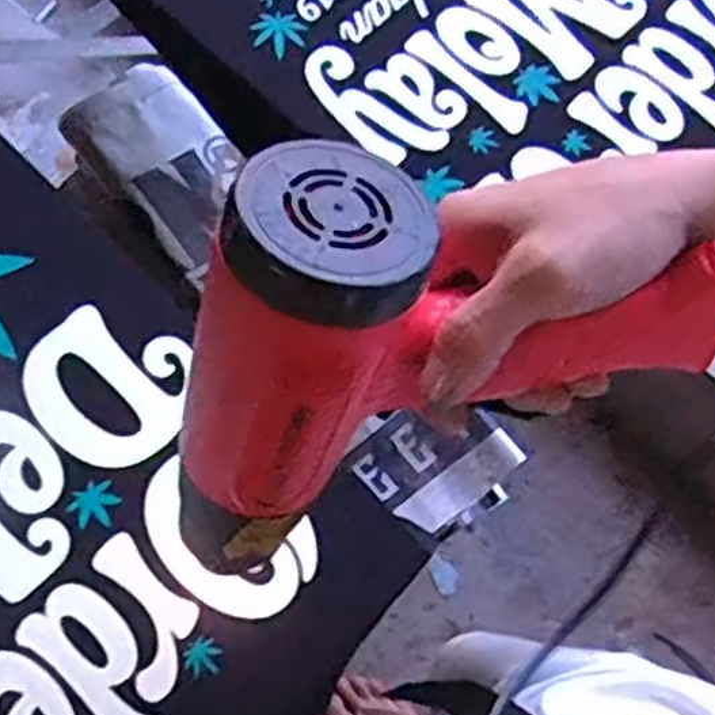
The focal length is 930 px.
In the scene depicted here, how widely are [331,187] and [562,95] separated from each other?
0.402 meters

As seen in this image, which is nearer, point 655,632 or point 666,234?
point 666,234

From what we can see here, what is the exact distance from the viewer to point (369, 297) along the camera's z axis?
28.2 centimetres

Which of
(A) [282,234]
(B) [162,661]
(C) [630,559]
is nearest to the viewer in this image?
(A) [282,234]

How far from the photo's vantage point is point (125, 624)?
1.677 ft

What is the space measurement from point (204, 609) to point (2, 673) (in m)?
0.112

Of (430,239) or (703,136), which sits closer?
(430,239)

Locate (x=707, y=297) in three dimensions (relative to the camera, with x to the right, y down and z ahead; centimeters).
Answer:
(12.5, -2.2, 34.3)

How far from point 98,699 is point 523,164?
1.394 feet

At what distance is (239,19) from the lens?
654mm

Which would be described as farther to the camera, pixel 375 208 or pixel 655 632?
pixel 655 632

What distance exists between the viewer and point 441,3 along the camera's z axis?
2.207ft

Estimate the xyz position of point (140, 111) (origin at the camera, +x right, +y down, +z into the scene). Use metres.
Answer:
(-0.245, -0.278, 1.029)

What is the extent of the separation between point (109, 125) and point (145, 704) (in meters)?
0.698

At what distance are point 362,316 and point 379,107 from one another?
388 mm

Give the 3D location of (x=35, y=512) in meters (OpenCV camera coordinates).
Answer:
(-0.184, 0.088, 0.525)

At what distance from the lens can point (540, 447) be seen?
144.7 centimetres

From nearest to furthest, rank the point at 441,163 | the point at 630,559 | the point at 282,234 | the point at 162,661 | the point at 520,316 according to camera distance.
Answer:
the point at 282,234 → the point at 520,316 → the point at 162,661 → the point at 441,163 → the point at 630,559

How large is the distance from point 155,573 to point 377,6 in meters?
0.422

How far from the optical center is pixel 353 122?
0.632 m

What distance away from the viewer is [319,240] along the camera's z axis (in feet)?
0.939

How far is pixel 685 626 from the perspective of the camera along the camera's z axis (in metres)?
1.473

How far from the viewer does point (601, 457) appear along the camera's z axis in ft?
4.767
